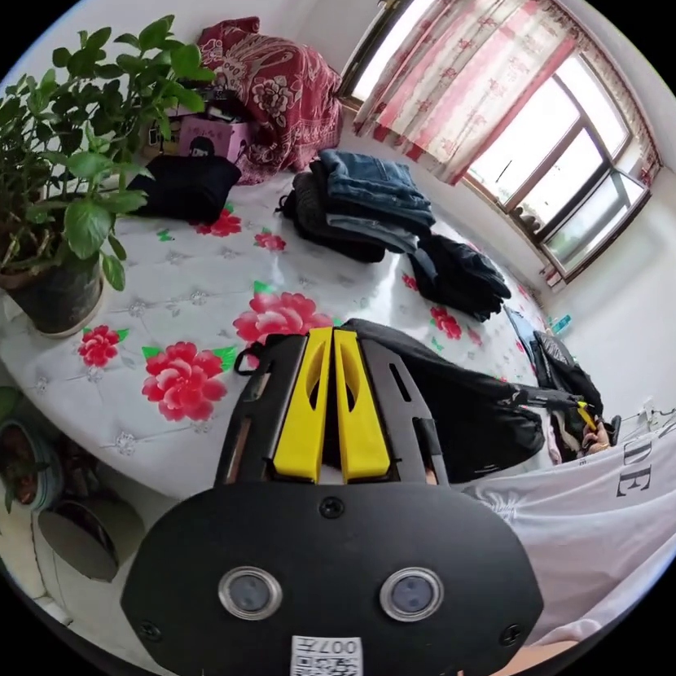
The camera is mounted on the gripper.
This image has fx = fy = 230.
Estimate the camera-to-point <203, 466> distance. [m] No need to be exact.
approx. 0.3 m
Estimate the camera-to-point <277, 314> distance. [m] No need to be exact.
approx. 0.5 m
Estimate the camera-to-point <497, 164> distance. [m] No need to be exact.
approx. 1.5 m
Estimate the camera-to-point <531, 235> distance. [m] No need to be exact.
approx. 1.9 m
